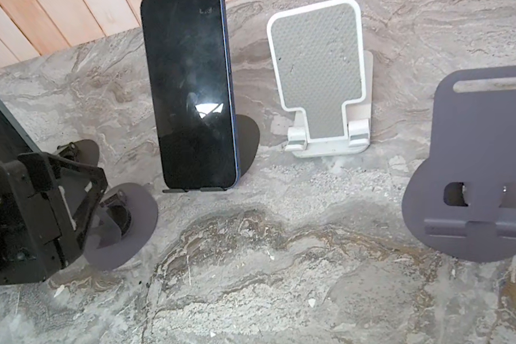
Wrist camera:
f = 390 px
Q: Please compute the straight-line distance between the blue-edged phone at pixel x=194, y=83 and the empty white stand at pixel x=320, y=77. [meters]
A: roughly 0.098m
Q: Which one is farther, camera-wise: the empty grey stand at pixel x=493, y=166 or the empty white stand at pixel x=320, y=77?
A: the empty white stand
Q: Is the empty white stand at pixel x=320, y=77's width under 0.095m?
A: yes
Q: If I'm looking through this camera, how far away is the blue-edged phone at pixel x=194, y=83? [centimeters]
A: roughly 30.5cm
